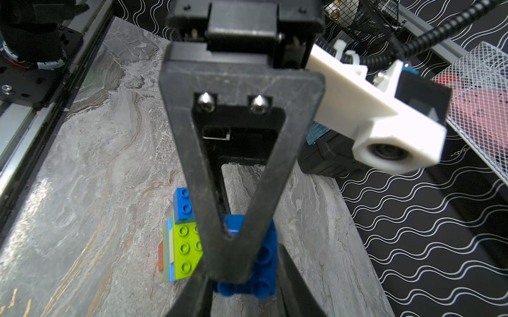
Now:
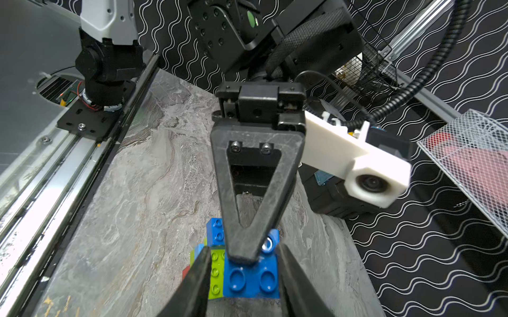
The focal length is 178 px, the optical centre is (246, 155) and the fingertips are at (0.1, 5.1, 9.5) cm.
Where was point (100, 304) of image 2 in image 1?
[58, 293]
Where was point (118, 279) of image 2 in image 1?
[79, 263]
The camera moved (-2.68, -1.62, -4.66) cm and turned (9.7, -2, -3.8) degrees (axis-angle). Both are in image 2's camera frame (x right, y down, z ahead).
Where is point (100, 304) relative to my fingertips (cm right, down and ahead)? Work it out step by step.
Same point in image 1: (58, 293)
Lens distortion: small
With the camera's turn undone = (58, 293) rotated by (-9.7, 2, 3.8) degrees = (32, 327)
Disparity in x = 32 - 100 = -68 px
Pixels from centre = 32 - 246 = -214 px
Depth = (focal length · move right - pixels from centre · move ahead) / disparity = (178 · (-2.68) - (-214) · (-4.66)) / (-68) = (-477.04 - 997.24) / (-68) = -1474.28 / (-68) = 21.7 cm
Right of the camera ≈ -17.8 cm
Down from the camera ≈ 17.1 cm
From the fingertips = (right, down, depth) - fingertips = (-17.8, 17.1, 21.7) - (0.1, 5.1, 9.5) = (-17.9, 12.0, 12.2) cm
Between the fingers? no
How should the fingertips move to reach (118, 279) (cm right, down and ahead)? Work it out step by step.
Same point in image 1: (79, 263)
Lens distortion: small
With the camera's turn undone = (79, 263) rotated by (-9.7, 2, 3.8) degrees = (63, 292)
Disparity in x = 63 - 118 = -55 px
Pixels from centre = 63 - 246 = -183 px
Depth = (focal length · move right - pixels from centre · move ahead) / disparity = (178 · (-2.68) - (-183) · (-4.66)) / (-55) = (-477.04 - 852.78) / (-55) = -1329.82 / (-55) = 24.2 cm
Right of the camera ≈ -17.4 cm
Down from the camera ≈ 15.8 cm
From the fingertips = (right, down, depth) - fingertips = (-17.4, 15.8, 24.2) - (0.1, 5.1, 9.5) = (-17.5, 10.7, 14.7) cm
Between the fingers? no
